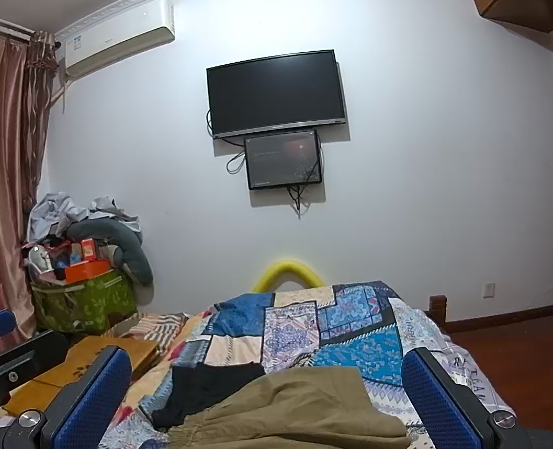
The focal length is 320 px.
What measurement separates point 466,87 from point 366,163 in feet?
2.747

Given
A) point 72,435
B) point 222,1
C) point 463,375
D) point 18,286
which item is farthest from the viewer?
point 222,1

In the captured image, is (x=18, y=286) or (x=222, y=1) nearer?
(x=18, y=286)

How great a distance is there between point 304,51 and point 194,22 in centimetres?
74.2

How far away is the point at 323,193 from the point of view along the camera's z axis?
1764 mm

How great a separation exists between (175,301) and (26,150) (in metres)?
1.514

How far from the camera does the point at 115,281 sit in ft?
5.753

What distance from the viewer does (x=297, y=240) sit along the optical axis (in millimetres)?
1810

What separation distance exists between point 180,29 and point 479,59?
1.885 metres

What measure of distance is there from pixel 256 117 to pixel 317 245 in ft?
2.561

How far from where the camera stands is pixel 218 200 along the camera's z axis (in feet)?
6.058

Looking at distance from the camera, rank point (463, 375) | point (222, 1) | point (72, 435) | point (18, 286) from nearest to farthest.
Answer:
1. point (72, 435)
2. point (463, 375)
3. point (18, 286)
4. point (222, 1)

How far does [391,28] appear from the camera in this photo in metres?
1.597

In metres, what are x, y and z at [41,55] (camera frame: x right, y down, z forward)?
(-1.689, -1.319, 1.673)

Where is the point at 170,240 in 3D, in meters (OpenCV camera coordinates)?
(-0.646, 0.088, 1.911)

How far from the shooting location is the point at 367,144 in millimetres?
1702

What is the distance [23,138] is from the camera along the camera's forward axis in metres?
1.689

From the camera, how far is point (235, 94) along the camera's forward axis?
169.4 cm

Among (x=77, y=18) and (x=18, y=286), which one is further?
(x=77, y=18)

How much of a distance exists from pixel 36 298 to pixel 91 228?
1.974 ft

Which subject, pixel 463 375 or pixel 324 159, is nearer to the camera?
pixel 463 375

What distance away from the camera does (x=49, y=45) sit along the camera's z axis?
1741 millimetres

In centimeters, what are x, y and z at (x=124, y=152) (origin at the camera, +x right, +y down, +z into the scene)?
(-96.6, -48.7, 189.3)
